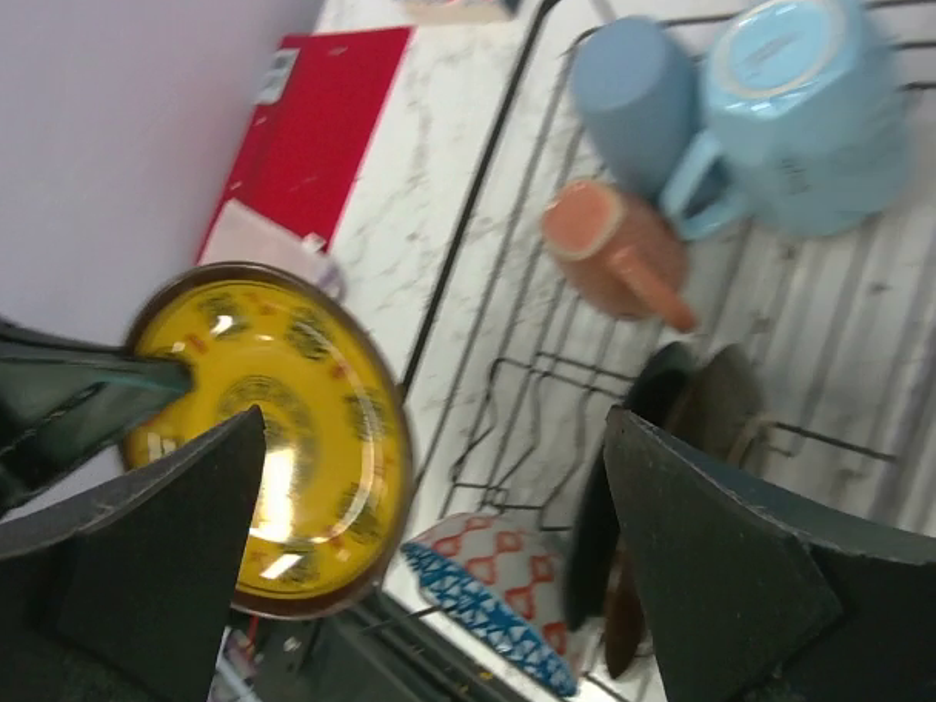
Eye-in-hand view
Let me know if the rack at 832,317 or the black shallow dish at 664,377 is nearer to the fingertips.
black shallow dish

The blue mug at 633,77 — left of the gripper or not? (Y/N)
N

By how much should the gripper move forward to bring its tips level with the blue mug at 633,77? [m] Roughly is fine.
0.20

